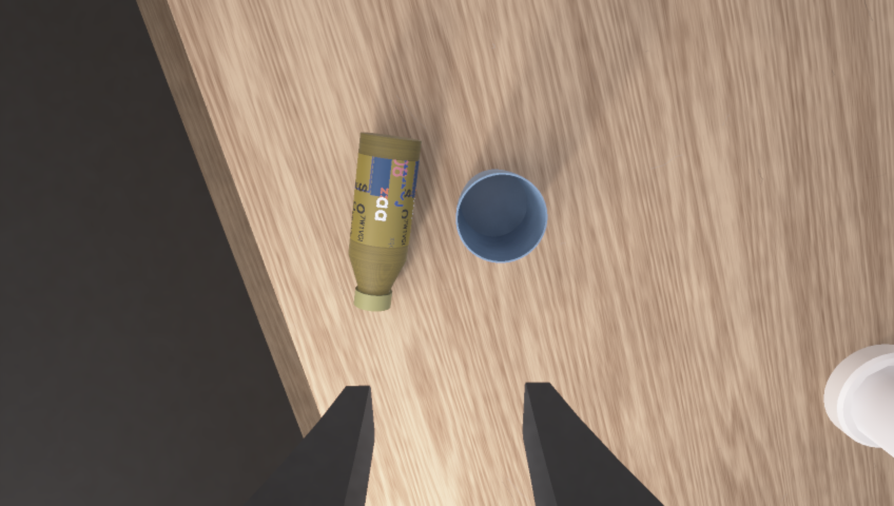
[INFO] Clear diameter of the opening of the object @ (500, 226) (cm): 6 cm
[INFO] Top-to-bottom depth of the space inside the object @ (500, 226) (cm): 7 cm
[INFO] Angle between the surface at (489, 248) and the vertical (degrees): 3°
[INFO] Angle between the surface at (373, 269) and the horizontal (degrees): 21°
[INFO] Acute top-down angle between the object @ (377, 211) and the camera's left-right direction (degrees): 82°
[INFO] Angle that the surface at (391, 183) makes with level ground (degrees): 17°
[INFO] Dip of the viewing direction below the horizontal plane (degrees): 76°
